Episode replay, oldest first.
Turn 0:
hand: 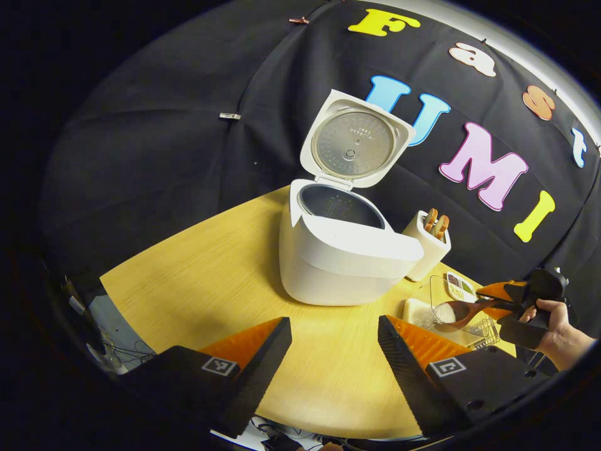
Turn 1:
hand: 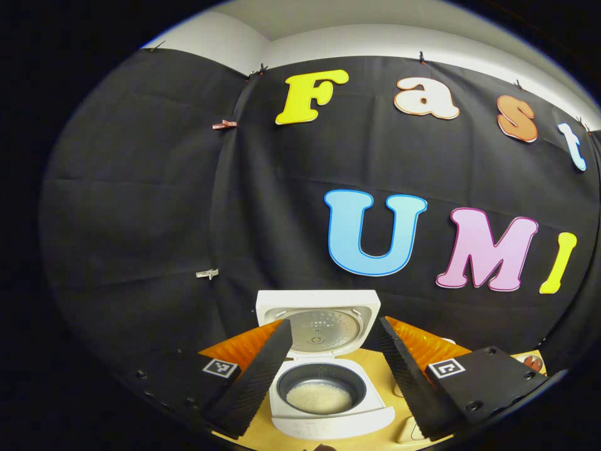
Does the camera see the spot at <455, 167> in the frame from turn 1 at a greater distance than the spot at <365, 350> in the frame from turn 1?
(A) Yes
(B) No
(B) No
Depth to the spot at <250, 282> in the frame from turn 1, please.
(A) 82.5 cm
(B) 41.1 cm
(A) 82.5 cm
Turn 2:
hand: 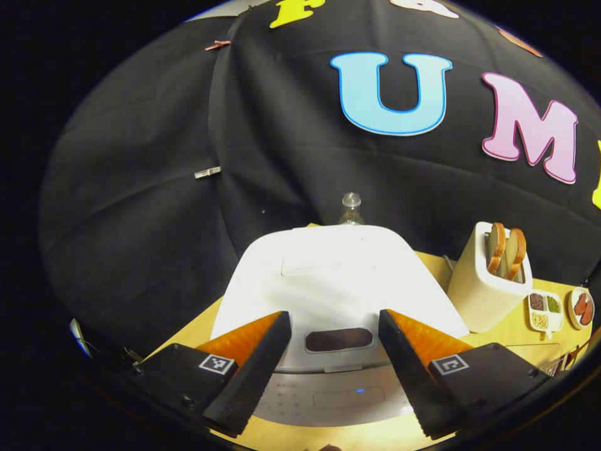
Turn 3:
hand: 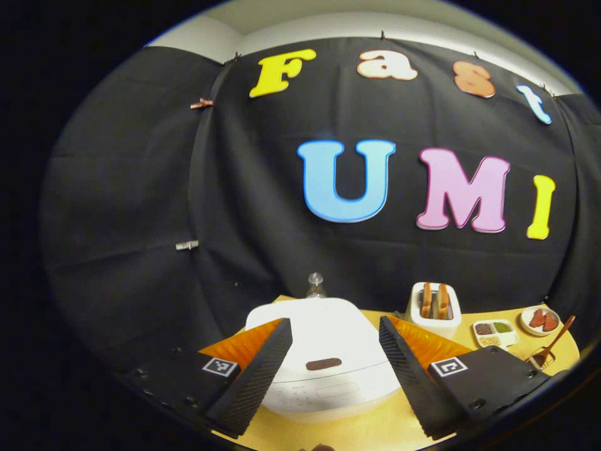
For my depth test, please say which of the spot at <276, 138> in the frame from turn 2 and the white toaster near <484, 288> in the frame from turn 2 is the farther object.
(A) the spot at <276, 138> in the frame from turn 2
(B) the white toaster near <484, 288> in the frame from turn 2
(A) the spot at <276, 138> in the frame from turn 2
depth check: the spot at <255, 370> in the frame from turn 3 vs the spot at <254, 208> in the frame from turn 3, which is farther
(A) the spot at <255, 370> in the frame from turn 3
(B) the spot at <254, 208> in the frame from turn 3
(B) the spot at <254, 208> in the frame from turn 3
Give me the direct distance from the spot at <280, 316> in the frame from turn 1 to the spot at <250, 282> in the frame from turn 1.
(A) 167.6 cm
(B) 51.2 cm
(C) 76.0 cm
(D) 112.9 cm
(B) 51.2 cm
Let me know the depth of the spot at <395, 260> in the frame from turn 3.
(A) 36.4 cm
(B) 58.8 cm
(B) 58.8 cm
